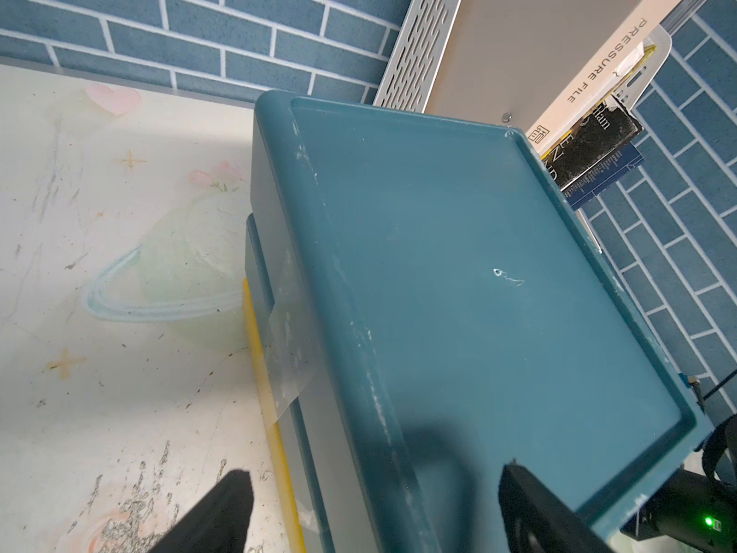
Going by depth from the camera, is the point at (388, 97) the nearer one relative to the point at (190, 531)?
No
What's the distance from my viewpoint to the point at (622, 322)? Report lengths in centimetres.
About 17.1 centimeters.
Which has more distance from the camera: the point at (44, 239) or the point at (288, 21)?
the point at (288, 21)
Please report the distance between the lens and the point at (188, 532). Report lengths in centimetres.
I'd estimate 6.5 centimeters.
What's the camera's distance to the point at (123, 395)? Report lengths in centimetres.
Its depth is about 26.0 centimeters.
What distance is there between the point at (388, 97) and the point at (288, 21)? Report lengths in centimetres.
Estimated: 15.6 centimeters.
